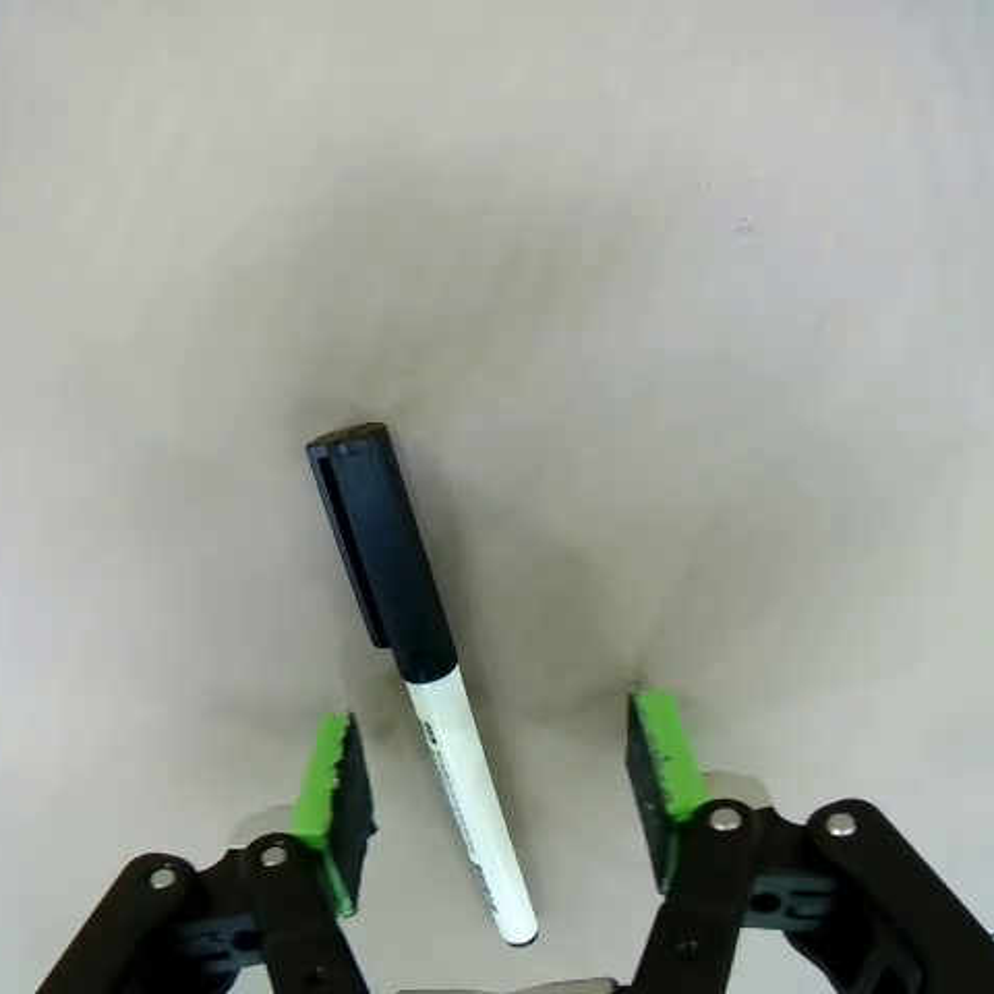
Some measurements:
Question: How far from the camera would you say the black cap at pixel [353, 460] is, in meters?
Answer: 0.129 meters

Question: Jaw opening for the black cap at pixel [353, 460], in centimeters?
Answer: 1.5 centimeters

